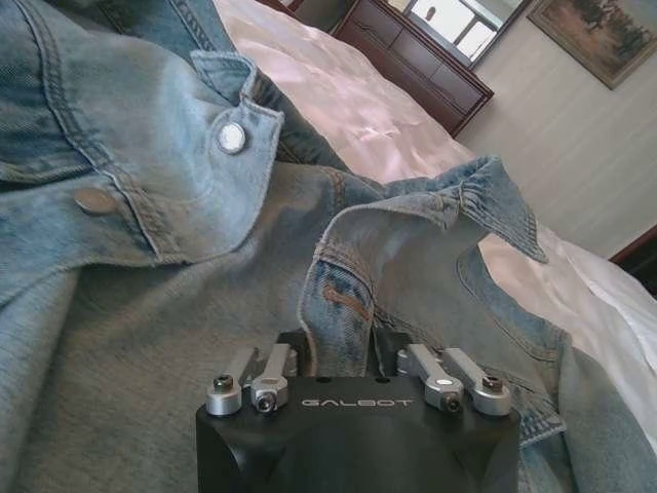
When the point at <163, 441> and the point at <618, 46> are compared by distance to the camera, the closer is the point at <163, 441>.
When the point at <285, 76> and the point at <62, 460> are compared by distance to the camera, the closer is the point at <62, 460>.
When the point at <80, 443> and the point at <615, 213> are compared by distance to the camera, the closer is the point at <80, 443>.
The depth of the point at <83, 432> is 126 mm.
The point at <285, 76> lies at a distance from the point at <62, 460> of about 530 mm.
